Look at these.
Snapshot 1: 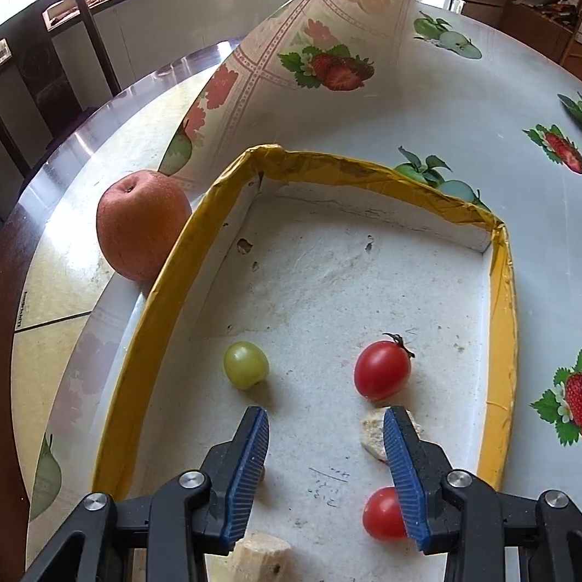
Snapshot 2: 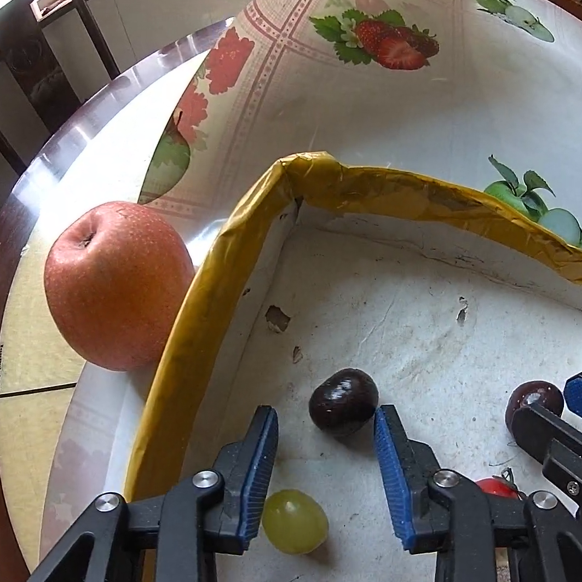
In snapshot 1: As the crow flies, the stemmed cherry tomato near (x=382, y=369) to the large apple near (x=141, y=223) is 16.2 centimetres.
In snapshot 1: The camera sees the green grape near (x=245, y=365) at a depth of 17.4 centimetres.
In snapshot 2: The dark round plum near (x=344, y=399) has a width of 2.7 centimetres.
